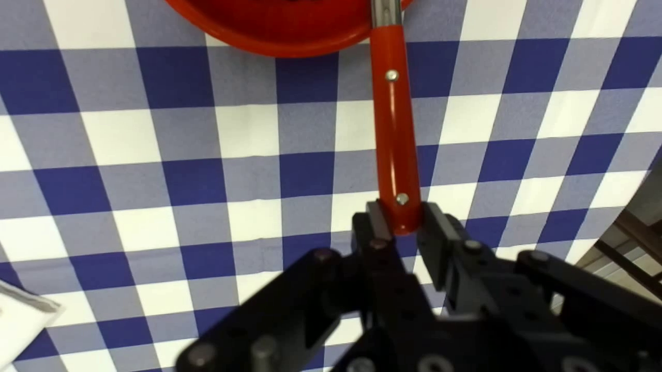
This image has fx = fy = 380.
dist the red-handled metal spoon at pixel 394,118 to pixel 280,315	4.0 inches
depth of the red-handled metal spoon at pixel 394,118	6.5 inches
measured depth of pixel 280,315	3.6 inches
